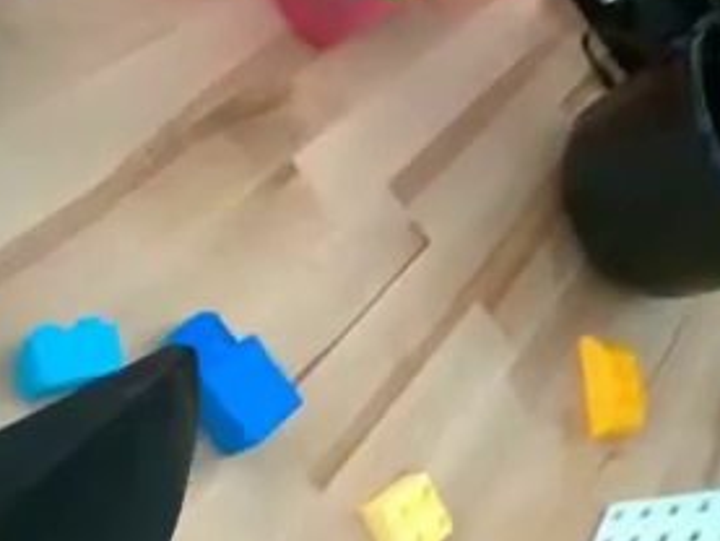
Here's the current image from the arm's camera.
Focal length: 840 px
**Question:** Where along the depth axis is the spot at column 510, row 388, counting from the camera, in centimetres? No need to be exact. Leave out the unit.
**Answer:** 49

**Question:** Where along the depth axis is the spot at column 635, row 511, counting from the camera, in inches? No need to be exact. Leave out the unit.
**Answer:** 19

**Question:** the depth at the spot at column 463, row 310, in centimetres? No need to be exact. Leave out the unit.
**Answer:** 49

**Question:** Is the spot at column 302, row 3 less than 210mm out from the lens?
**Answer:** No.

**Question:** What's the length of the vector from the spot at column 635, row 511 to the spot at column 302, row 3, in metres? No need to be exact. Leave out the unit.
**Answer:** 0.34

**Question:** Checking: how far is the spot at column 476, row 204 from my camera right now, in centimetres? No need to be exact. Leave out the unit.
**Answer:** 52

